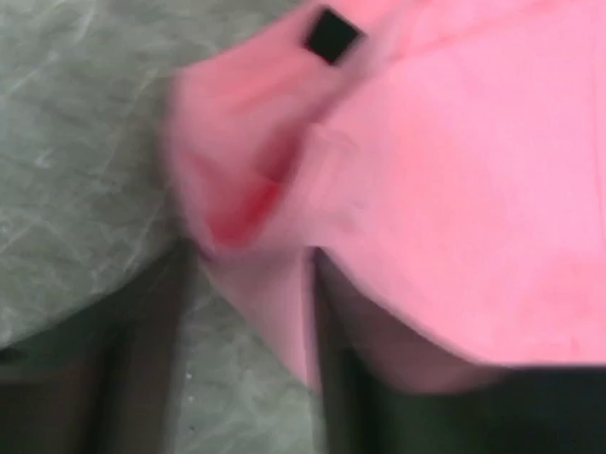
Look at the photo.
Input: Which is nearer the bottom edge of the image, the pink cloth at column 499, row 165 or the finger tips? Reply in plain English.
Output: The finger tips are closer to the bottom edge than the pink cloth at column 499, row 165.
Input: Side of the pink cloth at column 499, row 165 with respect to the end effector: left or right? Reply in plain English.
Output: With respect to the fingers, the pink cloth at column 499, row 165 is located on the right.
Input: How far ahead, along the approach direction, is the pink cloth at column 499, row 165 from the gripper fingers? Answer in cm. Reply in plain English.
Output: The approach depth from the fingertips to the pink cloth at column 499, row 165 is about 8.8 centimetres.
